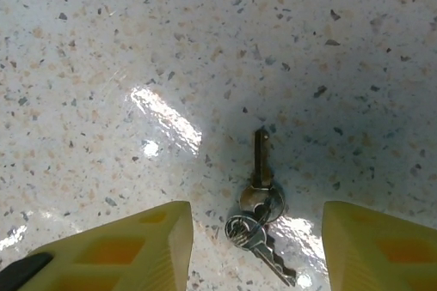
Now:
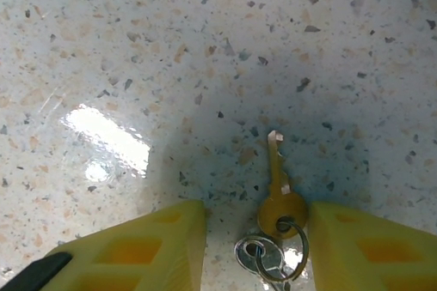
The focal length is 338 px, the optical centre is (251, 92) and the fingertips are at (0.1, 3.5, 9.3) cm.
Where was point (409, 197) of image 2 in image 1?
[411, 207]
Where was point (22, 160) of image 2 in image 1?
[85, 129]
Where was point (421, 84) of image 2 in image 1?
[433, 103]
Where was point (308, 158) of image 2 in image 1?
[318, 157]
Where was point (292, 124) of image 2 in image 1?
[307, 126]
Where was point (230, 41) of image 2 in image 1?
[258, 47]
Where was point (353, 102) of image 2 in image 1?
[364, 112]
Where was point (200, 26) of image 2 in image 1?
[235, 32]
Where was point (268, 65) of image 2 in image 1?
[290, 71]
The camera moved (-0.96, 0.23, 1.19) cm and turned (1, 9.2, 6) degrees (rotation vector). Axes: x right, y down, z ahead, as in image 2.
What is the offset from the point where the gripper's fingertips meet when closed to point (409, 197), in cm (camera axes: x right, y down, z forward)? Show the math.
In image 1: (411, 207)
Lens distortion: small
With the camera's turn undone = (411, 207) rotated by (-1, -9.2, -6) degrees = (360, 193)
Parallax in x = 360 - 409 = -49 px
Pixels from centre = 360 - 251 = 109 px
Depth = (focal length · move right - pixels from centre · move ahead) / parallax = (338 · (-0.96) - 109 · 1.19) / (-49) = (-324.48 - 129.71) / (-49) = -454.19 / (-49) = 9.3 cm
Right of the camera = (x - centre x) · depth / focal length = (409 - 251) · 9.3 / 338 = 4.3 cm
Down from the camera = (y - centre y) · depth / focal length = (197 - 92) · 9.3 / 338 = 2.9 cm
Offset = (right, down, depth) - fingertips = (4.3, 2.9, 9.3) - (0.1, 3.5, 9.3) = (4.2, -0.6, 0.0) cm
If I closed now, would that point be between the fingertips? maybe
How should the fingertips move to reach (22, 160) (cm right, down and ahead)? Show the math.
In image 1: (85, 129)
Lens distortion: small
With the camera's turn undone = (85, 129) rotated by (-1, -9.2, -6) degrees = (17, 161)
Parallax in x = 17 - 22 = -5 px, too small to triangulate
Estimated depth ≈ 9.2 cm
Right of the camera = (x - centre x) · depth / focal length = (22 - 251) · 9.2 / 338 = -6.2 cm
Down from the camera = (y - centre y) · depth / focal length = (160 - 92) · 9.2 / 338 = 1.9 cm
Offset = (right, down, depth) - fingertips = (-6.2, 1.9, 9.2) - (0.1, 3.5, 9.3) = (-6.3, -1.6, -0.1) cm
If I closed now, would that point be between the fingertips? no
